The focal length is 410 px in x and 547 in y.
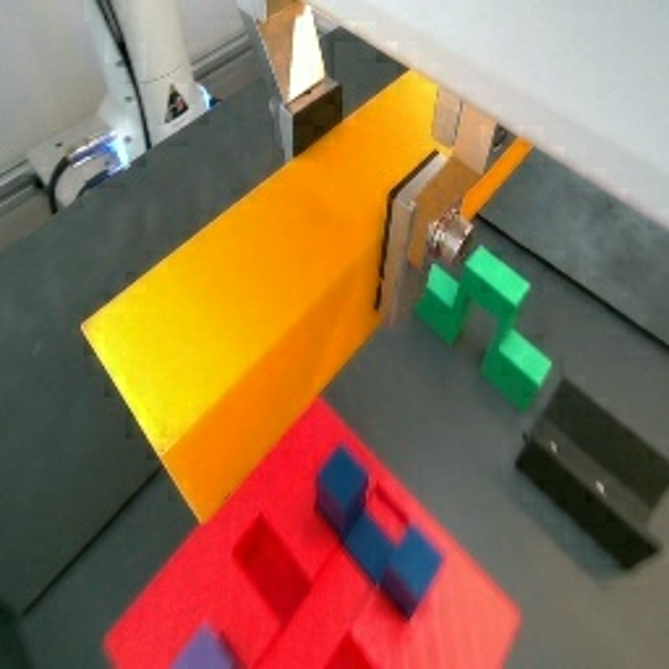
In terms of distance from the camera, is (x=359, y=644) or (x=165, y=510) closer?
(x=359, y=644)

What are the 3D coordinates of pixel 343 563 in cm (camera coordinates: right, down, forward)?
(1.4, 14.3, 34.5)

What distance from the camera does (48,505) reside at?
372 millimetres

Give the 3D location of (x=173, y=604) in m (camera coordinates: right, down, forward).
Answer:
(-0.121, 0.159, 0.321)

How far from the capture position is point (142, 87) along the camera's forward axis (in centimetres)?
50.7

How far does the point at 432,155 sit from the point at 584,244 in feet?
1.750

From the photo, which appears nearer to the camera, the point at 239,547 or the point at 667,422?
the point at 239,547

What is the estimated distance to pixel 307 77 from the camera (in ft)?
0.459

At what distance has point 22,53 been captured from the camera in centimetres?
67.8

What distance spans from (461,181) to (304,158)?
0.180 ft

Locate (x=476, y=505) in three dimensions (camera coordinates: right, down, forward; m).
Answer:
(0.152, 0.127, 0.411)

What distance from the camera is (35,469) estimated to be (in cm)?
36.6

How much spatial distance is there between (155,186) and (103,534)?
0.266 m

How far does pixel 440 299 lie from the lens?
1.576ft

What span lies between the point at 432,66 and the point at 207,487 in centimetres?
9.4

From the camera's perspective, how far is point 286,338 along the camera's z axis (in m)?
0.111

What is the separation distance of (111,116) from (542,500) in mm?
650

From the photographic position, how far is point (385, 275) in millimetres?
132

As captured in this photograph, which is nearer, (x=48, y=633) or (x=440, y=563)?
(x=440, y=563)

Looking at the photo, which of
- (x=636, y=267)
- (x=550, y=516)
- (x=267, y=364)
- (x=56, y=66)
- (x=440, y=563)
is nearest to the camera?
(x=267, y=364)

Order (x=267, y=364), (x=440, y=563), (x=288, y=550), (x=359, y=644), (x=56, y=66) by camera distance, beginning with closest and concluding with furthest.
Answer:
(x=267, y=364) < (x=440, y=563) < (x=359, y=644) < (x=288, y=550) < (x=56, y=66)

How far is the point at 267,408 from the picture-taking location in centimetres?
11.9

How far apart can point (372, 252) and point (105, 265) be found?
35.3cm
